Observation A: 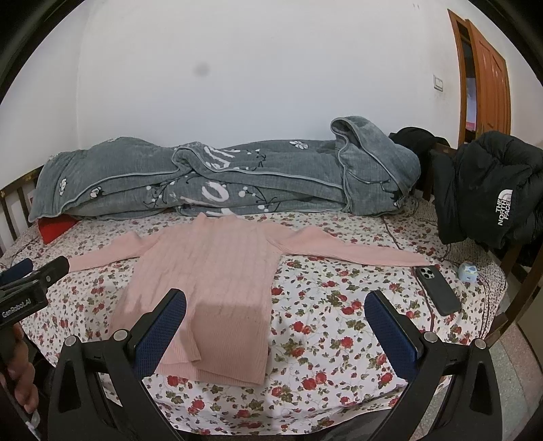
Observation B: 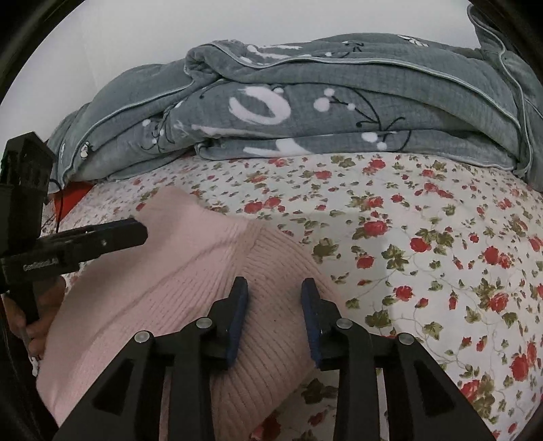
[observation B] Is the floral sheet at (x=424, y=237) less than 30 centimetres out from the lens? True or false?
true
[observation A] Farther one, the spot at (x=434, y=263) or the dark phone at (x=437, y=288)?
the spot at (x=434, y=263)
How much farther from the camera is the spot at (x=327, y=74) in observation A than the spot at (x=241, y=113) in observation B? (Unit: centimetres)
51.6 centimetres
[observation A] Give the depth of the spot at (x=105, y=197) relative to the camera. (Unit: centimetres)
about 61.2 centimetres
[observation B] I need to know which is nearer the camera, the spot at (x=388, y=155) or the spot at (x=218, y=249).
the spot at (x=218, y=249)
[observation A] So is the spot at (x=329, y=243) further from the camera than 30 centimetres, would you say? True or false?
true
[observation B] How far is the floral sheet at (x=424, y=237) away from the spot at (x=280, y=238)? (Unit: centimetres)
about 12.5 centimetres
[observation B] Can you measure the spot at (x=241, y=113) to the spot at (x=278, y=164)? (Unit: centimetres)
about 9.8 centimetres
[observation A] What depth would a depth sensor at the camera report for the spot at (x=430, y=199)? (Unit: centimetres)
about 70.7 centimetres
